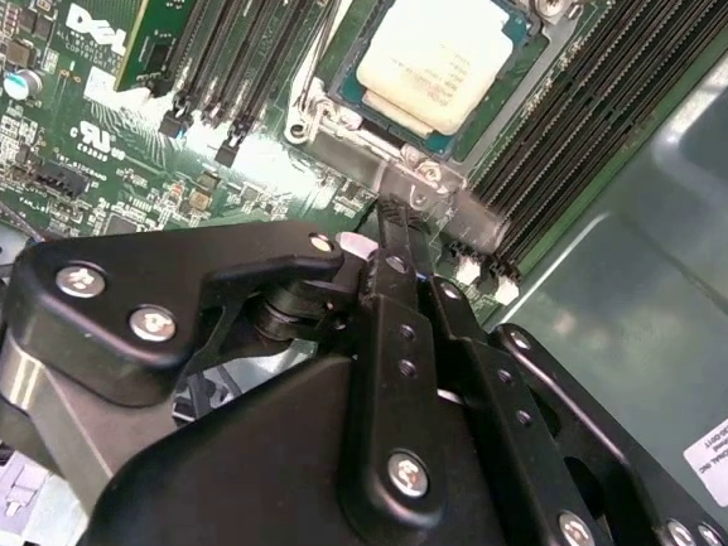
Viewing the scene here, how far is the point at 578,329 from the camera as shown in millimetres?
189

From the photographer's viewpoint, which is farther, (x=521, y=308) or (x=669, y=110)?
(x=521, y=308)

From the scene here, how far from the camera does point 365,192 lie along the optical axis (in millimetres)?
201

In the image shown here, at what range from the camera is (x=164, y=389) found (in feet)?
0.226

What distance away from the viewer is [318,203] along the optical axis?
0.203 m

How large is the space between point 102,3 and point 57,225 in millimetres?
91

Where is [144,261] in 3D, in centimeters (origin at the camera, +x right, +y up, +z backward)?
(-3.5, 0.2, -7.9)

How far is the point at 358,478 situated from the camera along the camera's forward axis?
0.061 meters

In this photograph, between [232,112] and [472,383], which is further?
[232,112]

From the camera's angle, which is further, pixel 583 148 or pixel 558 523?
pixel 583 148

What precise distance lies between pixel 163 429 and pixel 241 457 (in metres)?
0.013

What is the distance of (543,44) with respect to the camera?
0.173 m

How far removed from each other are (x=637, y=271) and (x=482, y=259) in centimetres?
5.7

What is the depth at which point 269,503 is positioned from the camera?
5.8 centimetres

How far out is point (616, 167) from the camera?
0.653ft

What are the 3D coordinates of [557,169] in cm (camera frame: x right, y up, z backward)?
(7.6, 4.1, -19.7)

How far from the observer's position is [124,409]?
0.220 feet

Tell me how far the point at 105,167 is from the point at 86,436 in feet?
0.517

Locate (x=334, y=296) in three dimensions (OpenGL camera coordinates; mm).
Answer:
(-6, -5, -111)

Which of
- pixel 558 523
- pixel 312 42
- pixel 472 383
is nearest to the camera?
pixel 558 523

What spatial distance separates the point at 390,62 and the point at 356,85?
0.047 feet

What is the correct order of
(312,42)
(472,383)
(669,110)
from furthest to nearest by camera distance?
1. (669,110)
2. (312,42)
3. (472,383)

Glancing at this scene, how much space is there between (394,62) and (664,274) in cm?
11.4
